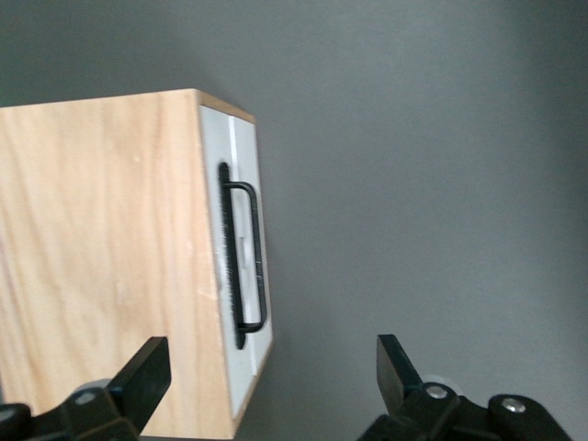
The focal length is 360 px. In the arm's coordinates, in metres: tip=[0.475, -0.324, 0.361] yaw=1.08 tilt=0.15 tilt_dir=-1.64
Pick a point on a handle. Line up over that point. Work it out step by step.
Handle: pixel (259, 260)
Where the gripper would land: (323, 229)
Offset right in the image ≈ -0.059 m
Offset up in the image ≈ -0.008 m
Image right, in the arm's axes = (cos(yaw), sin(yaw)) = (cos(1.08), sin(1.08)) = (0.471, 0.882)
Image up, in the arm's axes = (-sin(yaw), cos(yaw)) = (-0.882, 0.471)
Move = offset right × image right + offset up × image up = -0.059 × (0.471, 0.882) + (-0.008) × (-0.882, 0.471) = (-0.021, -0.056) m
New position = tip + move = (0.475, -0.324) + (-0.021, -0.056) = (0.454, -0.380) m
Length of the move = √((-0.021)² + (-0.056)²) = 0.060 m
Lined up already (within 0.02 m)? 0.060 ≥ 0.02, so no
